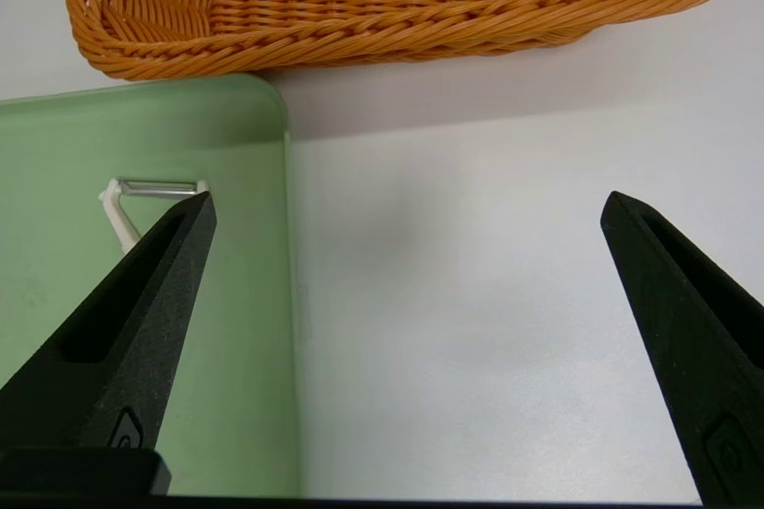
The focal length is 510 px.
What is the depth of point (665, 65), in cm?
28.8
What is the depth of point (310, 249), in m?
0.294
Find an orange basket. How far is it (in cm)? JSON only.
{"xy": [390, 17], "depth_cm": 21.3}
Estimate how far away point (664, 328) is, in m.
0.091
